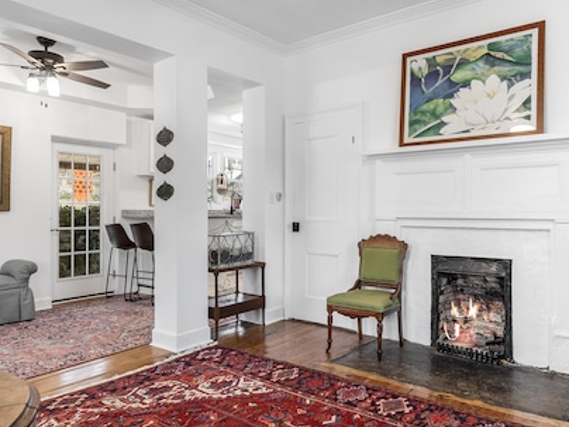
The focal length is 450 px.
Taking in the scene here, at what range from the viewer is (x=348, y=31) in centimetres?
436

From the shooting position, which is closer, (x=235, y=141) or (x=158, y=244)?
(x=158, y=244)

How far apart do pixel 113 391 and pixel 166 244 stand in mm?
1257

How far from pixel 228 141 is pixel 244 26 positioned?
4.11m

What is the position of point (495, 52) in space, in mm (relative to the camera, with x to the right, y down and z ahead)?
(1662, -1266, 3425)

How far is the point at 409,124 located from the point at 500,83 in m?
0.81

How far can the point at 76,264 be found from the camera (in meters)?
6.30

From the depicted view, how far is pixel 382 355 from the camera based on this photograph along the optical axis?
143 inches

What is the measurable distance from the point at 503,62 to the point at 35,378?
415 cm

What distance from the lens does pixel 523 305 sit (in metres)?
3.36

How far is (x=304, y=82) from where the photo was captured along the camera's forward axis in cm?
479

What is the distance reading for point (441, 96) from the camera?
3.72m

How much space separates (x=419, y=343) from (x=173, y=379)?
2037mm

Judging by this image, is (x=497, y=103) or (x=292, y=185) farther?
(x=292, y=185)

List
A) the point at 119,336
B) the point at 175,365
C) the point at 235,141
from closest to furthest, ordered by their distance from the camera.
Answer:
the point at 175,365 → the point at 119,336 → the point at 235,141

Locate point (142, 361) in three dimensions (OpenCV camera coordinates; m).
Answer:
(-1.09, 1.14, 3.66)

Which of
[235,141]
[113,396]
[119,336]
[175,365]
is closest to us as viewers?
[113,396]

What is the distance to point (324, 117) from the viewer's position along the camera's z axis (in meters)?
4.59

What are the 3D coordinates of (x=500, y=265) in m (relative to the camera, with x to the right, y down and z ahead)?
(1.68, 0.40, 3.44)

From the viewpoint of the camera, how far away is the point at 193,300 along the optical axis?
13.1 feet

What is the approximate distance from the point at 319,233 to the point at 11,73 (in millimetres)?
3865

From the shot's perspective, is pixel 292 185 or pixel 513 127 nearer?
pixel 513 127

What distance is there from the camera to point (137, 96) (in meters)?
6.24
